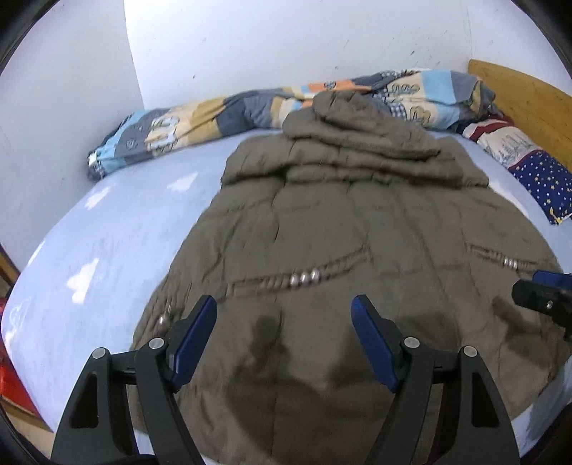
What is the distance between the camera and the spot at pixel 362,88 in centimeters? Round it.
61
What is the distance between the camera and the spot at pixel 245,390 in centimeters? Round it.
12
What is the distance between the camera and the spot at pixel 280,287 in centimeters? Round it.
19
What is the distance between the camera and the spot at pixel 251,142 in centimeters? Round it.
37
